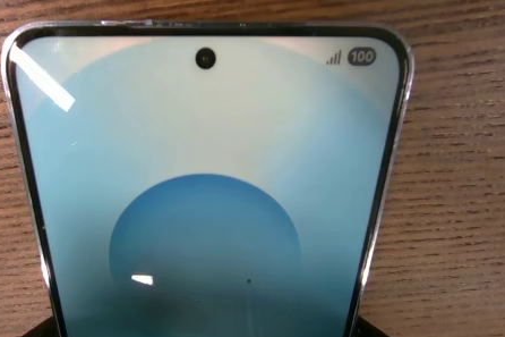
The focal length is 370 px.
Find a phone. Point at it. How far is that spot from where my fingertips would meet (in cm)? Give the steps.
Where the fingertips would meet: at (200, 335), depth ≈ 9.5 cm
Phone: at (207, 129), depth ≈ 6.7 cm
Forward = object depth − fingertip depth = 6.7 − 9.5 = -2.8 cm
Right of the fingertips ≈ 0.2 cm
Down from the fingertips ≈ -4.7 cm
Total distance = √(forward² + right² + down²) = √((-2.8)² + 0.2² + (-4.7)²) = 5.5 cm
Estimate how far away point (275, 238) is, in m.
0.077
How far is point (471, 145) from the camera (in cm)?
7.9
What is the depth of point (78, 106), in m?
0.066
